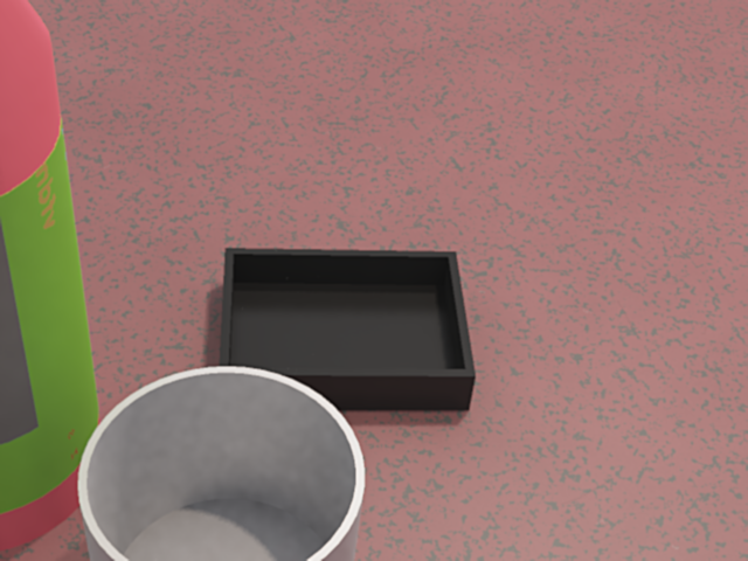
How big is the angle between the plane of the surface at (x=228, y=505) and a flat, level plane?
0 deg.
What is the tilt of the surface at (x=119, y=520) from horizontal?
88 deg.
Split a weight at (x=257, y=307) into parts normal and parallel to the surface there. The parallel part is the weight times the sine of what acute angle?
0 deg.
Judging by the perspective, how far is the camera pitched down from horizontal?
43 deg.
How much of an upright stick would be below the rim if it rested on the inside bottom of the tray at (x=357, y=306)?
1.2 cm.
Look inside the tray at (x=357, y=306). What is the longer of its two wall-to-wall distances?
6.6 cm.
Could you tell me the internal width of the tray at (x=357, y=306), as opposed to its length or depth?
4.7 cm.
